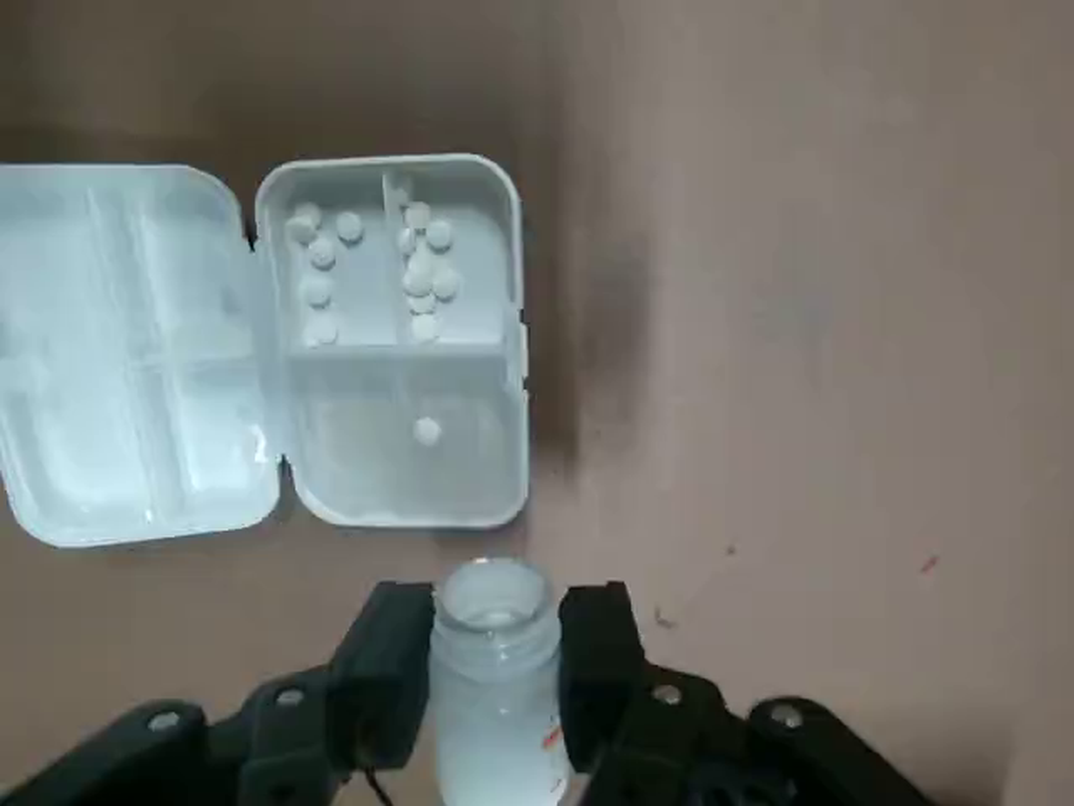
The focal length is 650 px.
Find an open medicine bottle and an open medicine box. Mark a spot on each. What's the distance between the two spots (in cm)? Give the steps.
Open medicine bottle: at (485, 712), depth ~ 12.0 cm
Open medicine box: at (344, 481), depth ~ 20.4 cm
Offset across the image ~ 6.2 cm
Depth offset = 20.4 - 12.0 = 8.4 cm
Straight-line distance = sqrt(offset across the image**2 + depth offset**2) = sqrt(6.2**2 + 8.4**2) = 10.4 cm
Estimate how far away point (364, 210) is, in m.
0.182
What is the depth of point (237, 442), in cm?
20.3
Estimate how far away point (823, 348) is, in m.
0.216
